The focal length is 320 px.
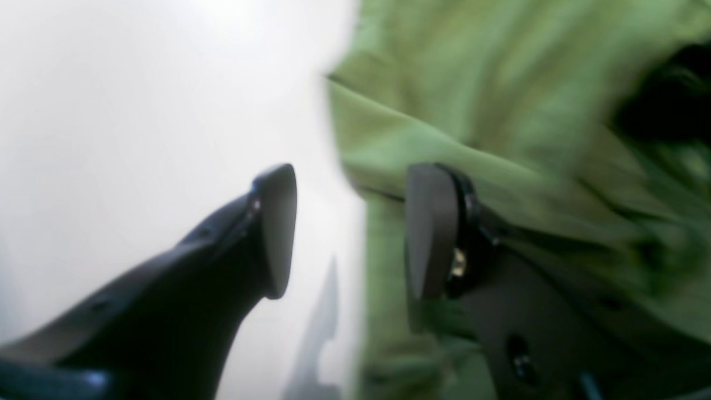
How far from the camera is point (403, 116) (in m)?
0.18

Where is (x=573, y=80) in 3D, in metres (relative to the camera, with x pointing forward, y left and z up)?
(0.176, -0.122, 0.067)

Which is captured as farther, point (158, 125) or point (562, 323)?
point (158, 125)

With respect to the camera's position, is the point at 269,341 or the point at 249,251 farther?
the point at 269,341

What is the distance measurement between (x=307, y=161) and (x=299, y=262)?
0.201 feet

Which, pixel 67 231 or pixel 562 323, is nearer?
pixel 562 323

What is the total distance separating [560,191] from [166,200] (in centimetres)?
23.6

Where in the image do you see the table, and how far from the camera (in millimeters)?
[123, 101], 231 millimeters

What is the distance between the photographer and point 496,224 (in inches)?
3.31

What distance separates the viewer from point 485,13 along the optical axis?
19.4 cm

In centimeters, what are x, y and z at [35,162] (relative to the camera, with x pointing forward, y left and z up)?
(23.2, 23.5, 2.8)

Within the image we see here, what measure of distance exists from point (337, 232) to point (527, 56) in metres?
0.15

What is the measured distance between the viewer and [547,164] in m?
0.17

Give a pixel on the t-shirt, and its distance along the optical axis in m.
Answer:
(505, 101), 0.183 m

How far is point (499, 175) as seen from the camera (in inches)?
5.92

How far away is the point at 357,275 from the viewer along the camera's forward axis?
0.584 ft

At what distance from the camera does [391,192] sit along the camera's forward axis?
17.5 centimetres

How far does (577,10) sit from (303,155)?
0.18 m

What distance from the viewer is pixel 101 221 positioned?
0.21m
